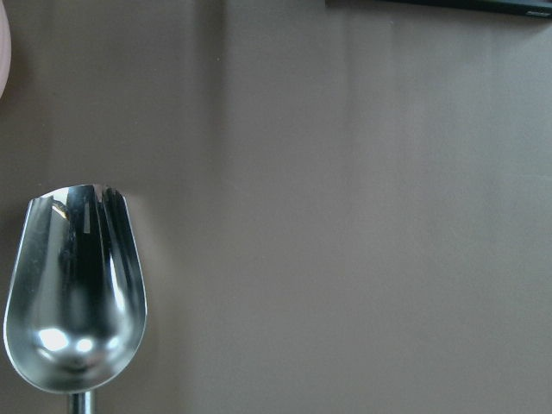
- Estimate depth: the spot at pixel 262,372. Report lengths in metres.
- The depth is 0.319 metres.
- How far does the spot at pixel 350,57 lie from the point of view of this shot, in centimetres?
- Estimated at 32.7 centimetres.
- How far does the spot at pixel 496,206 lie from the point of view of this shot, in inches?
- That's 13.1 inches.
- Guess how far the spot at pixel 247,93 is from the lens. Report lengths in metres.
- Close to 0.321 metres.
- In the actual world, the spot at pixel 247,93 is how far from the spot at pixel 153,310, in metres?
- Roughly 0.188 metres in a straight line.
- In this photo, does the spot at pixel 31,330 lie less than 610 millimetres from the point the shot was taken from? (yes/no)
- yes
